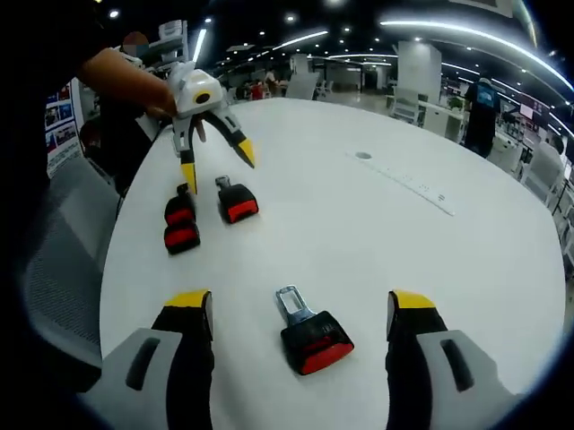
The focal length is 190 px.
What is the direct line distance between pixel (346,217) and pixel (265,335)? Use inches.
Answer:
7.3 in
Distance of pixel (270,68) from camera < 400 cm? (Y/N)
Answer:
N
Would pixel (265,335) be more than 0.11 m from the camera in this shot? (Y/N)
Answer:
Y
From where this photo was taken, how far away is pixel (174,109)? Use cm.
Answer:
23.1 cm
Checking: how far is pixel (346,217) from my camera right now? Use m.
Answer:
0.261 m
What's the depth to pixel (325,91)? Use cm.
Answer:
451.0 cm
